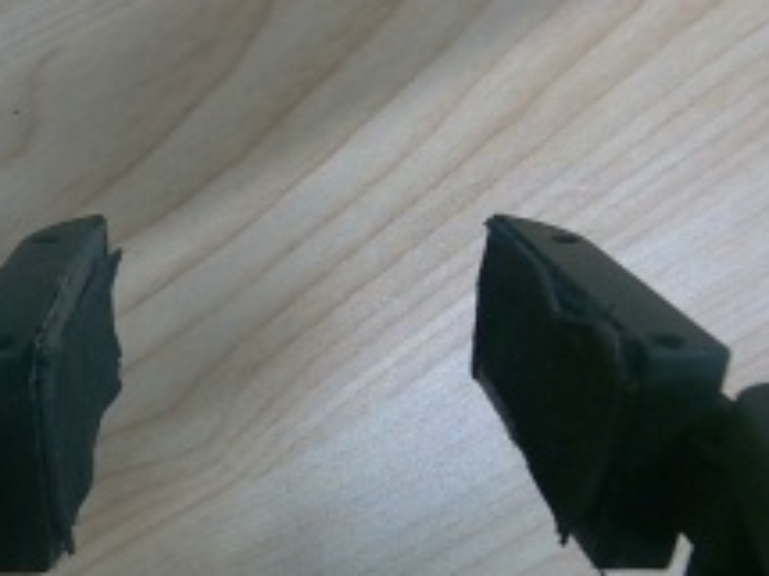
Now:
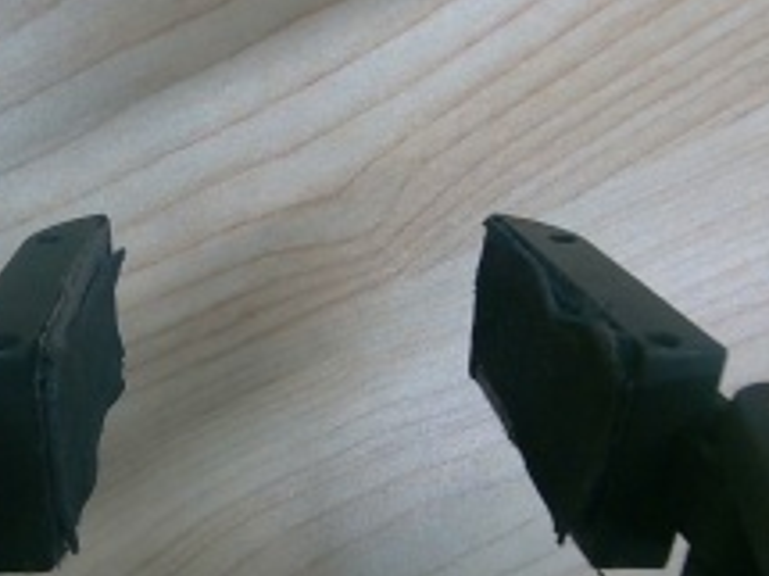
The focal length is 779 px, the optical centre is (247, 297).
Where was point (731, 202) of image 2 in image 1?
hidden
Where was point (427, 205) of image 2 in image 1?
[261, 410]
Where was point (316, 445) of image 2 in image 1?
out of view
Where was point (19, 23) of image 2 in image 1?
out of view
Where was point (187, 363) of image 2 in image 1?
out of view
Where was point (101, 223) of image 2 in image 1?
on the gripper
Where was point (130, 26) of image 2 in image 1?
out of view
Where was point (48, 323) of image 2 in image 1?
on the gripper
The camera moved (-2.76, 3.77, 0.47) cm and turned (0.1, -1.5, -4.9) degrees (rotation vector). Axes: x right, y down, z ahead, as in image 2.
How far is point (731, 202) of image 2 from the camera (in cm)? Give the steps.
Match in image 1: hidden, so can't triangulate
Depth ≈ 14.3 cm
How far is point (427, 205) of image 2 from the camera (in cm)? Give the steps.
Match in image 1: (261, 410)
Lens distortion: small
Without the rotation = (261, 410) rotated by (-0.1, 1.5, 4.9) degrees = (272, 413)
Shift in y = 413 - 205 = 208 px
Pixels from centre = 413 - 297 = 116 px
Depth = (focal length × move down - pixels from centre × move ahead) / shift = (779 × 3.77 - 116 × 0.47) / 208 = (2936.83 - 54.52) / 208 = 2882.31 / 208 = 13.9 cm
